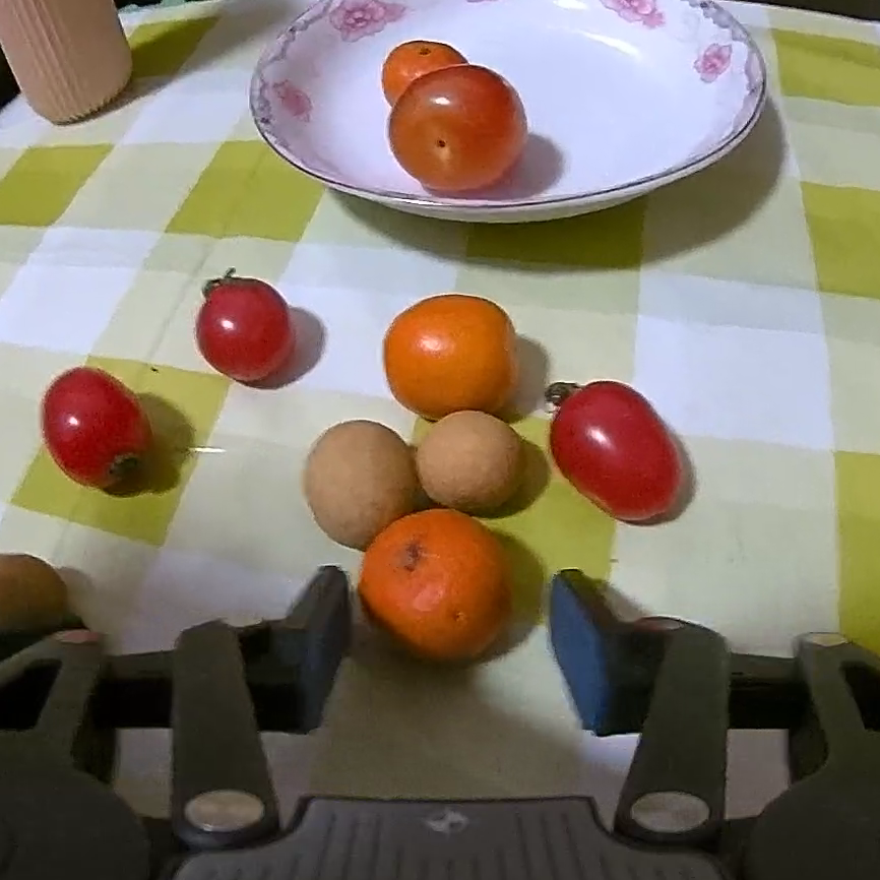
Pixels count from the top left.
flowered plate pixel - <623, 92>
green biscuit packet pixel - no green biscuit packet in this image
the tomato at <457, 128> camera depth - 21.5 centimetres
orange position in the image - <435, 585>
